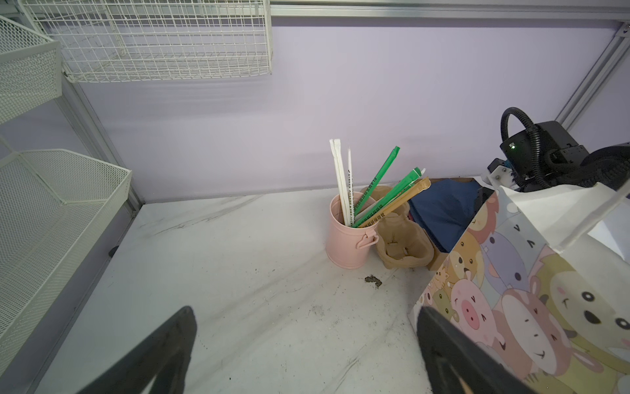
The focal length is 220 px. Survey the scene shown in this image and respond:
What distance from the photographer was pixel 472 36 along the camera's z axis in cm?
47.1

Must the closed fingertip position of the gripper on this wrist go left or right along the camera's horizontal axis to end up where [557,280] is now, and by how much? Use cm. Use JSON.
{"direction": "right", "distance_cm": 17.4}

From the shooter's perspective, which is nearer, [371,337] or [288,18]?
[371,337]

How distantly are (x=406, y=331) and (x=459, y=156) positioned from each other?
0.523 meters

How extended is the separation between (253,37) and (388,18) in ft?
0.862

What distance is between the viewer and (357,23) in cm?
43.0

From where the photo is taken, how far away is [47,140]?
1.292 feet

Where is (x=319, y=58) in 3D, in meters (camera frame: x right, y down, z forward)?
(0.022, -0.262, 0.458)

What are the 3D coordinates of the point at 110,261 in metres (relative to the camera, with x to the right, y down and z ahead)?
(-0.407, 0.129, 0.456)

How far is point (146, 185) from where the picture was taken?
1.919ft

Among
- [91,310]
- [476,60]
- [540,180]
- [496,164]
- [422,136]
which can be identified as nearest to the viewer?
[540,180]

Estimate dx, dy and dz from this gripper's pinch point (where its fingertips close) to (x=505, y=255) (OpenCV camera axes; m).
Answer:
(0.175, 0.000, 0.101)

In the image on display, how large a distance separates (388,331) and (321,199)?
0.322 metres

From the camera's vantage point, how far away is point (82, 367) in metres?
0.327

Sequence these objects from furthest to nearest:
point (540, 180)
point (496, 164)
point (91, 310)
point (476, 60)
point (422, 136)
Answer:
point (422, 136)
point (476, 60)
point (496, 164)
point (91, 310)
point (540, 180)

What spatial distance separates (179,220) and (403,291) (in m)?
0.516

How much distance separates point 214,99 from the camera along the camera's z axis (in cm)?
48.1

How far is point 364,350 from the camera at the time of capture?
1.133 ft

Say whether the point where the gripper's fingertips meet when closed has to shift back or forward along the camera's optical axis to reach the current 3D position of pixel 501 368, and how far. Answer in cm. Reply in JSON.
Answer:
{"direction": "back", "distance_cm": 3.1}

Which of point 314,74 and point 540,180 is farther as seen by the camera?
point 314,74

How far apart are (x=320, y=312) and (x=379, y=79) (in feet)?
1.537

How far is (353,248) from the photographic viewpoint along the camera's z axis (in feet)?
1.340

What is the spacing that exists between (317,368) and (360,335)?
3.26 inches

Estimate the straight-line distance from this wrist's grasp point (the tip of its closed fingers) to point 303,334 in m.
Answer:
0.312

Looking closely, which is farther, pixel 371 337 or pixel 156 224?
pixel 156 224

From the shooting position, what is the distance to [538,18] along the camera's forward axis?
0.468 meters

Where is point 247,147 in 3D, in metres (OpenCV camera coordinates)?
(-0.153, -0.109, 0.558)
